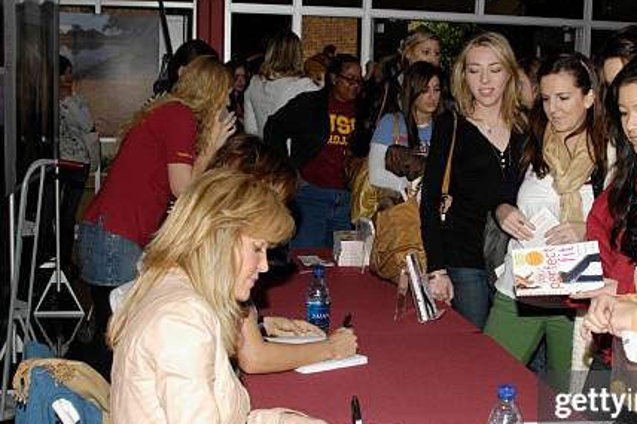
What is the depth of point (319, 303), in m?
3.926
